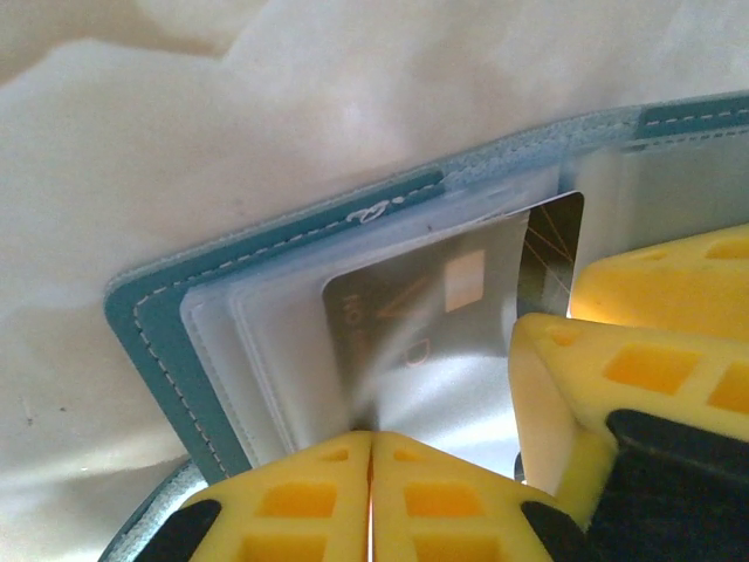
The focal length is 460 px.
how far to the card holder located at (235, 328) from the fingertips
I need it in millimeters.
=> Close to 41 millimeters.
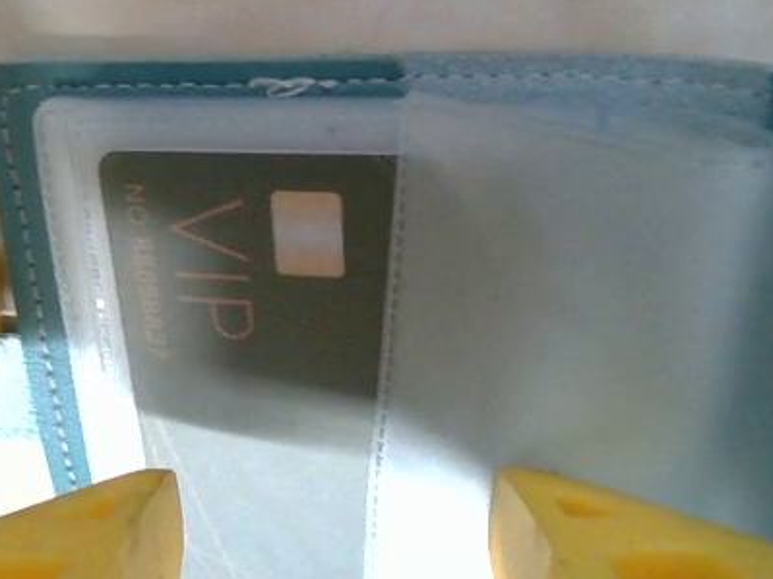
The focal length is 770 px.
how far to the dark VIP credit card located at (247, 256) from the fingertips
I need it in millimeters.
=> Close to 33 millimeters.
